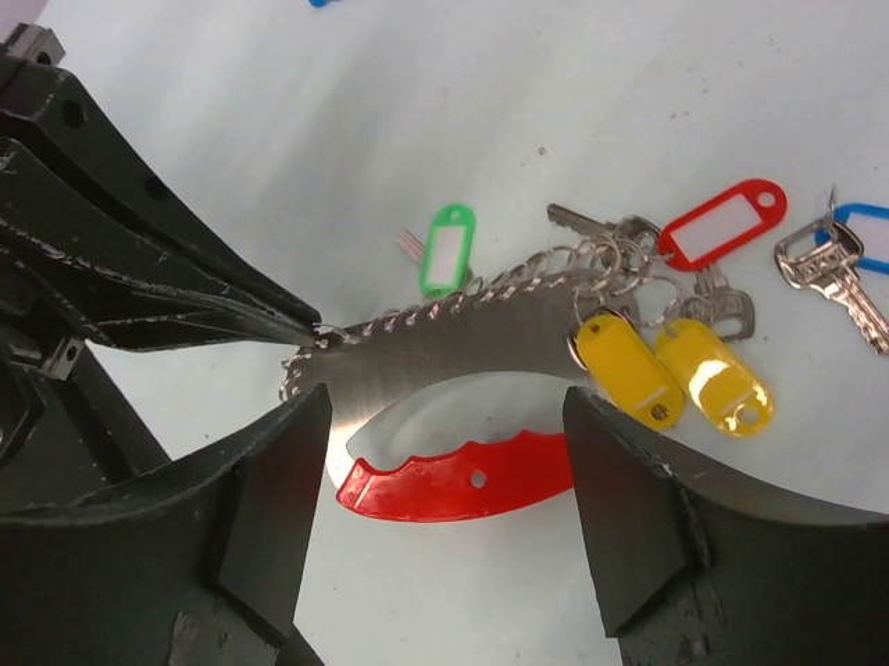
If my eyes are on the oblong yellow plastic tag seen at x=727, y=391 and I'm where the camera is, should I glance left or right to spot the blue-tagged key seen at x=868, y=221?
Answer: right
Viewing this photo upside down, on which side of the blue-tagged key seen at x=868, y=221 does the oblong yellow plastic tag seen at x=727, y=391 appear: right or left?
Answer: right
